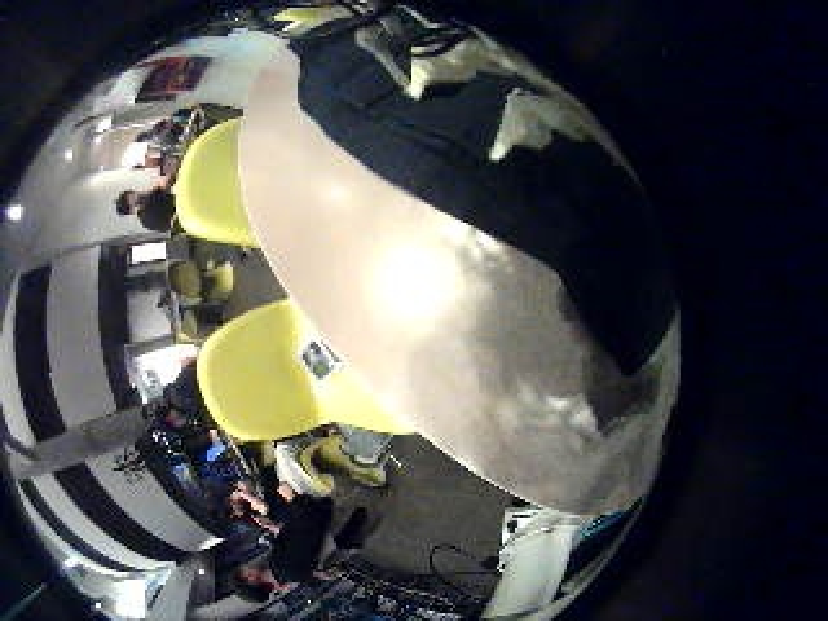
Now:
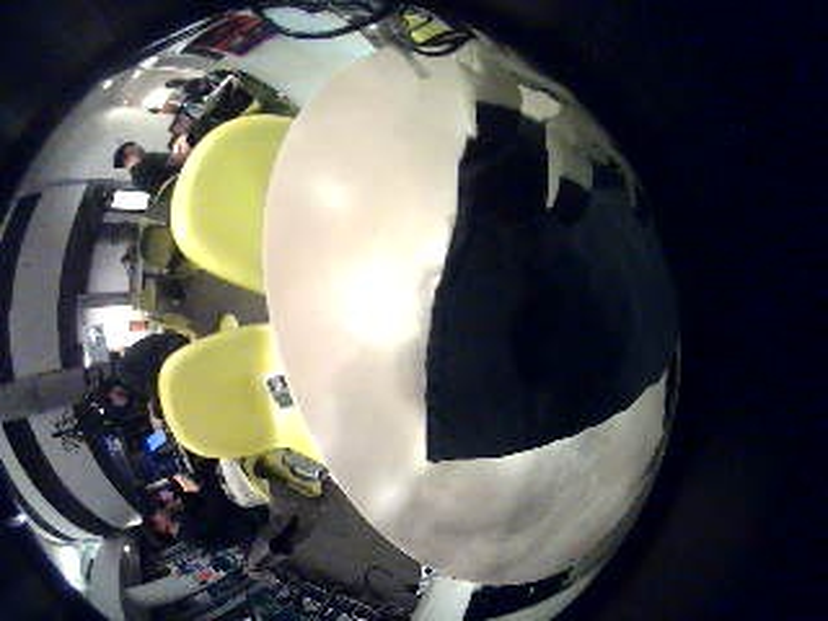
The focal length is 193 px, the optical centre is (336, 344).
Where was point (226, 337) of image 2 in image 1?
[252, 315]
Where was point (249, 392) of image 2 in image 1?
[285, 370]
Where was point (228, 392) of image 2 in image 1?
[265, 371]
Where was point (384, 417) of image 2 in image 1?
[349, 219]
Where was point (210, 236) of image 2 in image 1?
[211, 211]
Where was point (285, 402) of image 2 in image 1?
[323, 370]
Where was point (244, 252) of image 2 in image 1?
[241, 216]
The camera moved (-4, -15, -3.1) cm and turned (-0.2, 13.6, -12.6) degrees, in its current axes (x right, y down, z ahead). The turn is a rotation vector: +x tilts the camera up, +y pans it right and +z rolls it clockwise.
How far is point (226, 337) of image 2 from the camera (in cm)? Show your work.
Match in image 1: (252, 315)
Lens distortion: too large to triangulate
Depth by eye ≈ 56.5 cm
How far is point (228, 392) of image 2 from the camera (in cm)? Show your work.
Match in image 1: (265, 371)
Lens distortion: too large to triangulate
Depth by eye ≈ 62.6 cm
